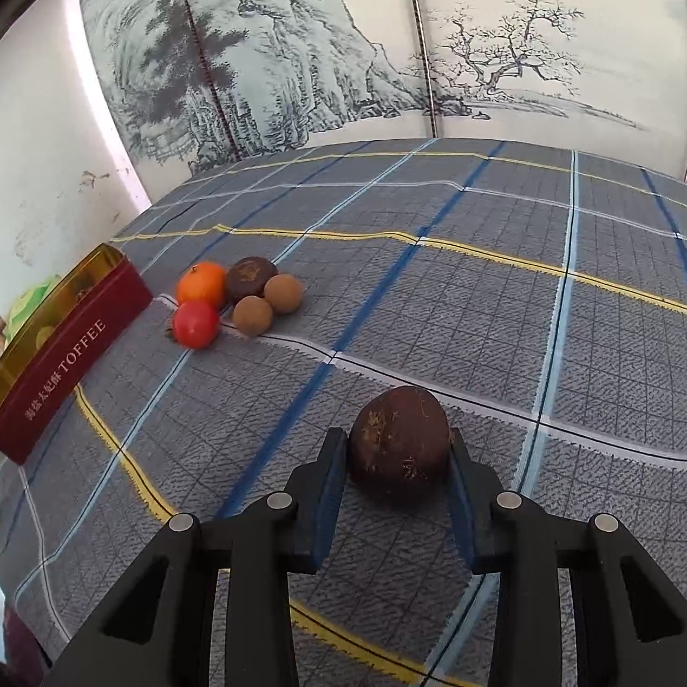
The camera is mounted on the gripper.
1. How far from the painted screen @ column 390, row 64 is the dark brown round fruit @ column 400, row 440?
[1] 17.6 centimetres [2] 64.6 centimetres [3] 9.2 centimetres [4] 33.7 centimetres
2
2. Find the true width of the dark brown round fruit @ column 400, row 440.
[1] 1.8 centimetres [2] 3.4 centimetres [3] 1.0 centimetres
2
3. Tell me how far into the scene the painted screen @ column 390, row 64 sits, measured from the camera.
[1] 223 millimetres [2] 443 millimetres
2
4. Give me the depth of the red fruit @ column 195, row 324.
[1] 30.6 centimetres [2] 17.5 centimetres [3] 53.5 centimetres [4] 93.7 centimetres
2
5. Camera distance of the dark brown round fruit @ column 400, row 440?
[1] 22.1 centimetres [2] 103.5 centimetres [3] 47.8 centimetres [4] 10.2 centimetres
4
